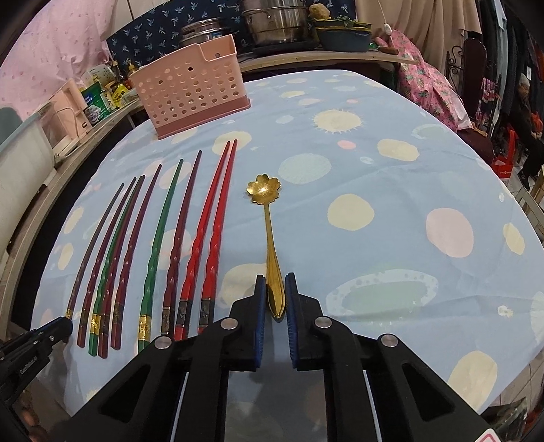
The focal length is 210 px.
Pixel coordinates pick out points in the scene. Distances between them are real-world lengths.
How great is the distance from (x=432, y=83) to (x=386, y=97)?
71.4 centimetres

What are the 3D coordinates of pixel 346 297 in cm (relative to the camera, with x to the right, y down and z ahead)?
(4.3, 4.4, 11.5)

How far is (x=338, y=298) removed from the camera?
0.379ft

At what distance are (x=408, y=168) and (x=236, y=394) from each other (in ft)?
0.735

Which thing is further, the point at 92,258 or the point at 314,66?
the point at 314,66

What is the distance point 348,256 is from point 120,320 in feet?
0.599

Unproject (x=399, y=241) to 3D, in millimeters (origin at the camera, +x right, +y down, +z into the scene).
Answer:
(87, 13, 129)

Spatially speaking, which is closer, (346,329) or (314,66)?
(346,329)

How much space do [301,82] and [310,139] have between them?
0.903 feet

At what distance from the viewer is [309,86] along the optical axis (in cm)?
37.1

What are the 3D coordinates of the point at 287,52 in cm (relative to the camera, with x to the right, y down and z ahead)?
(6.0, -70.3, 69.4)

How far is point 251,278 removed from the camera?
137 mm

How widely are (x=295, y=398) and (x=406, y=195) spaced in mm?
164

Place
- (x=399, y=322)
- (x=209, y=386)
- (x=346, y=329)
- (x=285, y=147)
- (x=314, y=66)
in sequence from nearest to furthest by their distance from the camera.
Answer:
(x=209, y=386), (x=346, y=329), (x=399, y=322), (x=285, y=147), (x=314, y=66)

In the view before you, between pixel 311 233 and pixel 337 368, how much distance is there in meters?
0.103

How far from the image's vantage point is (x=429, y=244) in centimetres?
12.0

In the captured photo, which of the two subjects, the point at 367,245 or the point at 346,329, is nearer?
the point at 346,329

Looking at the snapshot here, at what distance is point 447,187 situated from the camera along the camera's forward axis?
5.76 inches

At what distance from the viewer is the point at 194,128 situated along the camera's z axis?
328mm

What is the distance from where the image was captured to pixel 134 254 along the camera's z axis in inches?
6.84

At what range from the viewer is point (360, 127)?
0.752 feet

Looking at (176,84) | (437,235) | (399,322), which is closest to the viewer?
(399,322)

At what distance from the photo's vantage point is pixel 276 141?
239 millimetres
